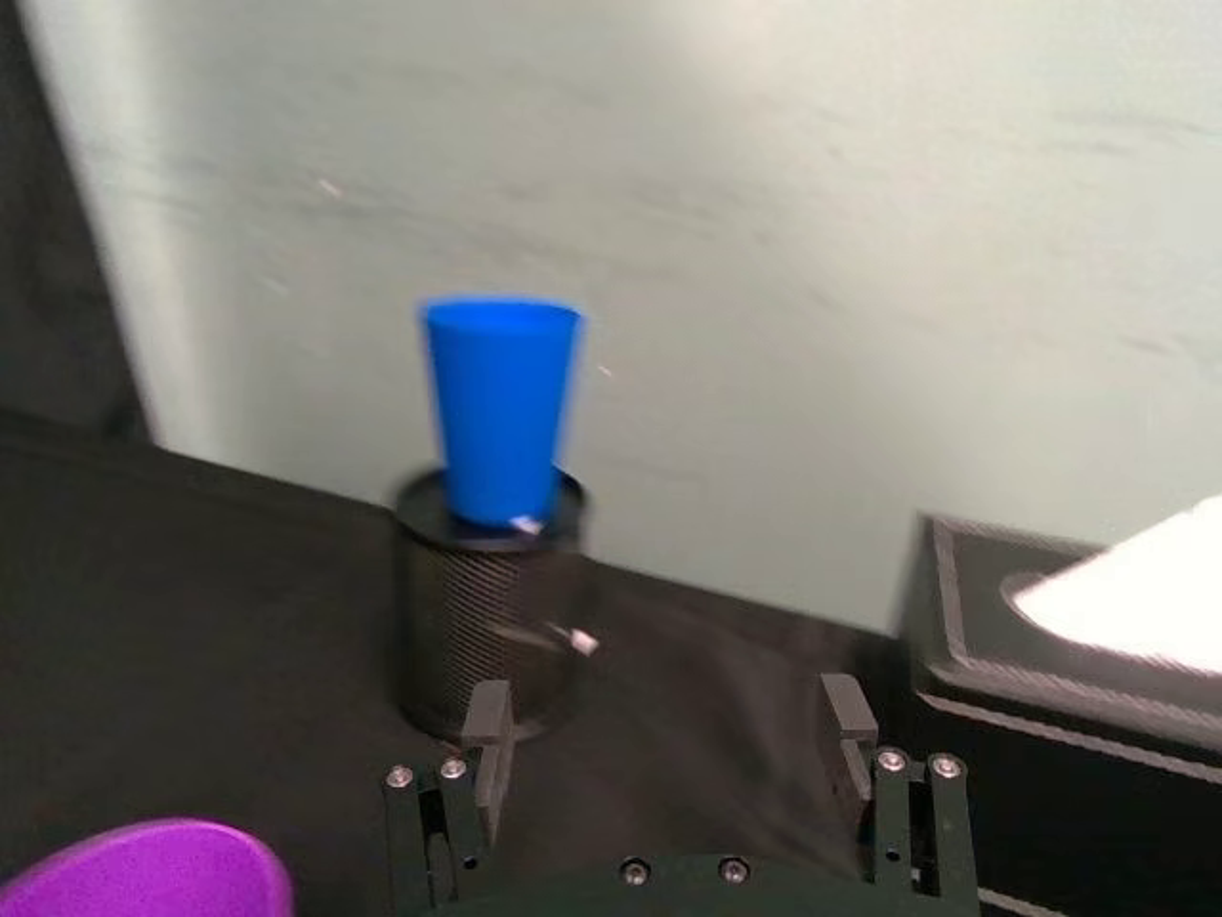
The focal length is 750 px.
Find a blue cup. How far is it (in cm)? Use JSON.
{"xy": [503, 348], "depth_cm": 26.4}
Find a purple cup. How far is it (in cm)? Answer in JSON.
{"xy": [184, 868], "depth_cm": 17.9}
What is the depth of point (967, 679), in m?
0.235
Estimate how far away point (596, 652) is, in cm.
38.3
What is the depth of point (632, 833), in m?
0.281
